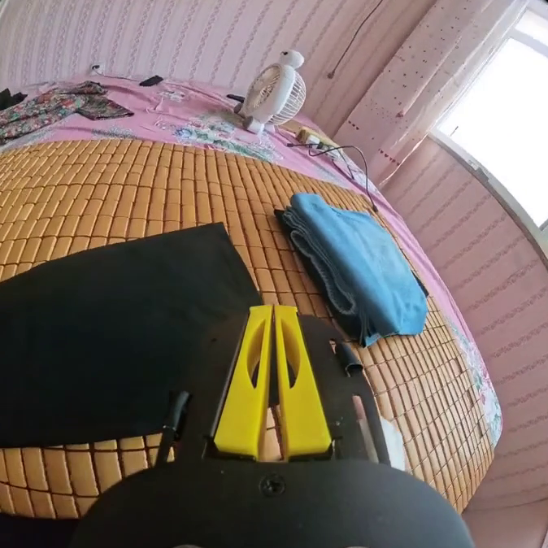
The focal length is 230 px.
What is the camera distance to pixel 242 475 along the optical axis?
0.040m

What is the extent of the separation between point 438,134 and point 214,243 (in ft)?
4.464

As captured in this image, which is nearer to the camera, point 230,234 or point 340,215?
point 230,234

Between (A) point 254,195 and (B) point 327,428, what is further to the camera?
(A) point 254,195

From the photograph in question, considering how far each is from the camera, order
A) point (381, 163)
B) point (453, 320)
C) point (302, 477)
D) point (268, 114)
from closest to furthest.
1. point (302, 477)
2. point (453, 320)
3. point (268, 114)
4. point (381, 163)

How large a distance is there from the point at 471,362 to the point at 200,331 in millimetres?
586

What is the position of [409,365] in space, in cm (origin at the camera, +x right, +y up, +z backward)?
(20.2, -12.9, -28.4)

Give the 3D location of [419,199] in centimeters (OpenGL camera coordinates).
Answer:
(76.9, 42.0, -105.8)

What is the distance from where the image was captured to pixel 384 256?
0.383 m

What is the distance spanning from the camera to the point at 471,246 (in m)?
0.810

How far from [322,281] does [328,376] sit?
247mm

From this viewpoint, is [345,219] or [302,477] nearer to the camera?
[302,477]

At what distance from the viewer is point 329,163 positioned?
0.711m

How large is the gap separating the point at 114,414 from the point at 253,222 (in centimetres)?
29.1

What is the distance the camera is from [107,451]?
10.6 centimetres

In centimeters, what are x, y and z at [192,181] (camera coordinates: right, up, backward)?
(-13.1, 15.2, -34.6)

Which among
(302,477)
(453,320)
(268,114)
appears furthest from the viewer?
(268,114)

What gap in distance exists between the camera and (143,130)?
0.413 m

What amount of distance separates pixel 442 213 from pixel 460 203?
108 millimetres

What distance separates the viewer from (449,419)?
25.1 centimetres

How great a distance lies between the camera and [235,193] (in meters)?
0.371

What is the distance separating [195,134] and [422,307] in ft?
1.976

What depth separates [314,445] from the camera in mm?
51
